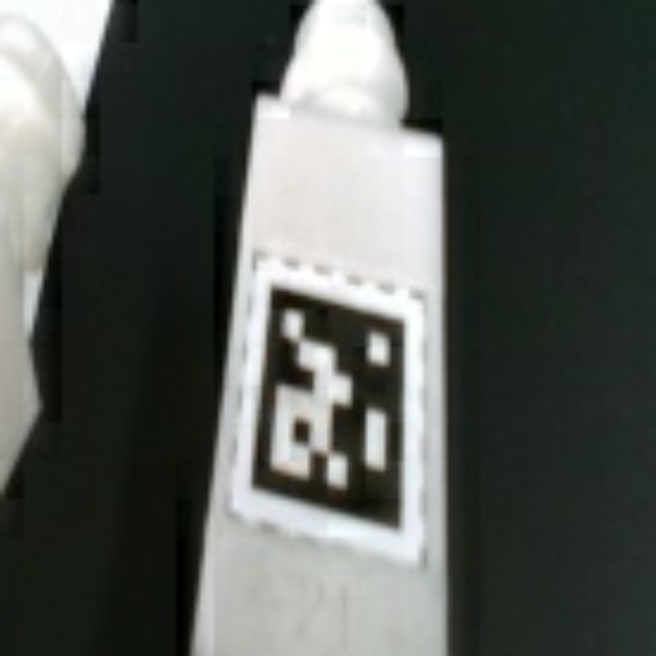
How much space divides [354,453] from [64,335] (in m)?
0.06

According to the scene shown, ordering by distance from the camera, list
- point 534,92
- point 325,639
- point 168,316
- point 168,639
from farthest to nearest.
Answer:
point 534,92 → point 168,316 → point 168,639 → point 325,639

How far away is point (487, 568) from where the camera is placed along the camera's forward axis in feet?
0.43

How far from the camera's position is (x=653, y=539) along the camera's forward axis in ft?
0.45

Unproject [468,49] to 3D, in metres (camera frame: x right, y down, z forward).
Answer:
(0.032, -0.036, 0.179)

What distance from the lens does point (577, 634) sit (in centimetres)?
12.9

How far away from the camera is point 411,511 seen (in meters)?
0.10

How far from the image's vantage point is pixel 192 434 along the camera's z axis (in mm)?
132

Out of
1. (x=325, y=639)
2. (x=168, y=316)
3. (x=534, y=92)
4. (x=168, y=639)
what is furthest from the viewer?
(x=534, y=92)

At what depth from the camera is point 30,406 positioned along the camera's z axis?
125mm

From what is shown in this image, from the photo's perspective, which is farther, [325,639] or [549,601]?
[549,601]

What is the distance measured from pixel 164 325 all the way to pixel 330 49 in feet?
0.14

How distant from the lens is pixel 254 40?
6.74 inches

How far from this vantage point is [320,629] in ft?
0.30

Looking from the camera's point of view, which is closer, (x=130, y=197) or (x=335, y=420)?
(x=335, y=420)

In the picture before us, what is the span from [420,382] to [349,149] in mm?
27

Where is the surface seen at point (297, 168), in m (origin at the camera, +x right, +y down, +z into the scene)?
(-0.005, -0.014, 0.118)

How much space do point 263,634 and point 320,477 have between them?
1.5 cm

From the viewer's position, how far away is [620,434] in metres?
0.14

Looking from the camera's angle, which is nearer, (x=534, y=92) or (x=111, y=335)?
(x=111, y=335)

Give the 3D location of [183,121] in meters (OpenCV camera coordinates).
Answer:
(-0.031, -0.025, 0.159)
